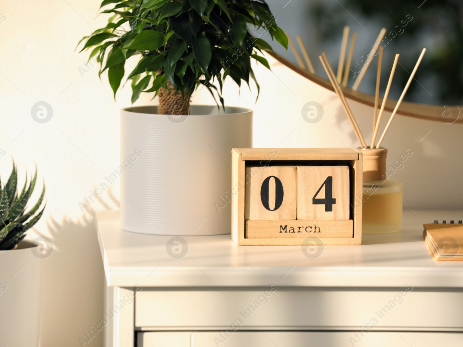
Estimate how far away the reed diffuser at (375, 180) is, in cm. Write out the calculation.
Opposite edges: (424, 48), (363, 233)
True span ≈ 18.9 cm
Span in the image = √((424 - 363)² + (233 - 48)²) = 195 px
Focal length ≈ 1420 px
Depth = focal length · true span / span in the image = 1420 · 18.9 / 195 = 137.6 cm
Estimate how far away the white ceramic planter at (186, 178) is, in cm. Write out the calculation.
Opposite edges: (120, 145), (251, 145)
True span ≈ 12.5 cm
Span in the image = 251 - 120 = 131 px
Depth = focal length · true span / span in the image = 1420 · 12.5 / 131 = 135.5 cm
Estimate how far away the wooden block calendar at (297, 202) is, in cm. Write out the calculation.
Opposite edges: (231, 196), (362, 196)
True span ≈ 12.3 cm
Span in the image = 362 - 231 = 131 px
Depth = focal length · true span / span in the image = 1420 · 12.3 / 131 = 133.3 cm
